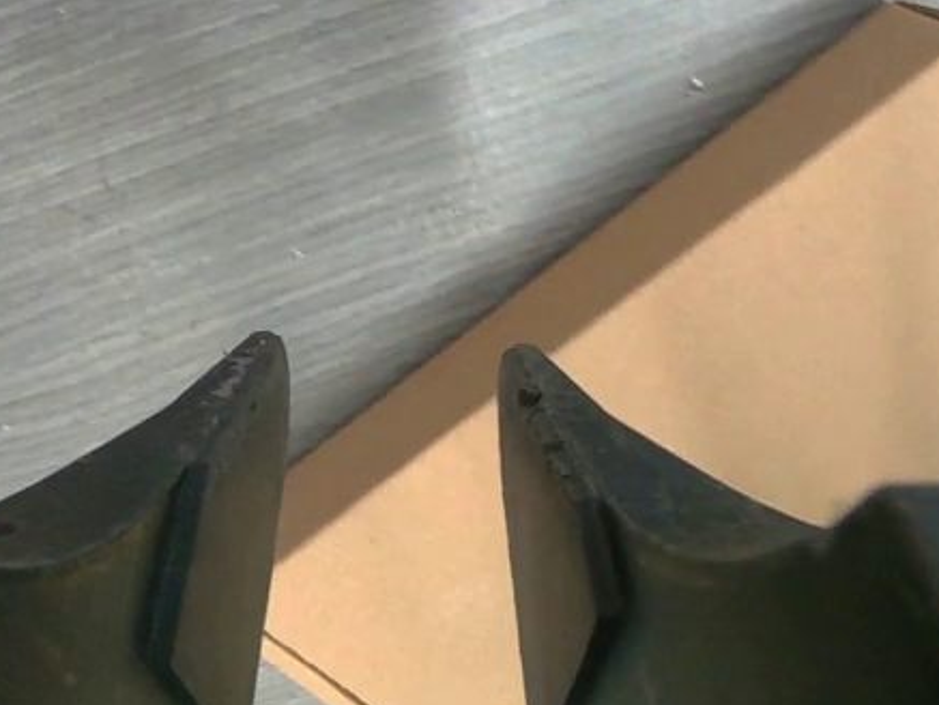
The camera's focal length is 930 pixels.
Query: Tell me whether the jaws would still fall short of the cardboard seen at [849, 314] once pushed 0.05 metres along their axis. Write 1 for yes and 0 for no.
Result: 0
Query: Is the gripper to the left of the cardboard in the image? Write 1 for yes and 0 for no.
Result: 1
